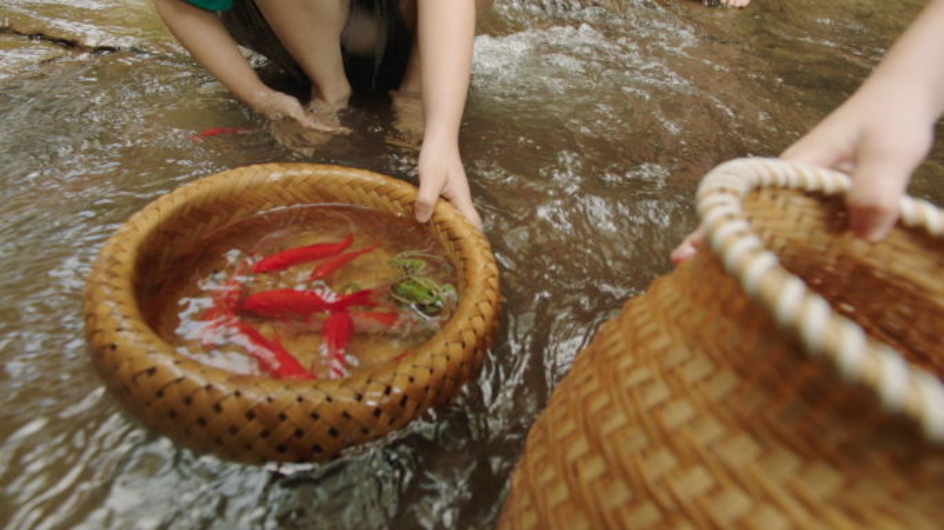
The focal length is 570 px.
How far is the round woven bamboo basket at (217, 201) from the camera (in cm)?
40.9
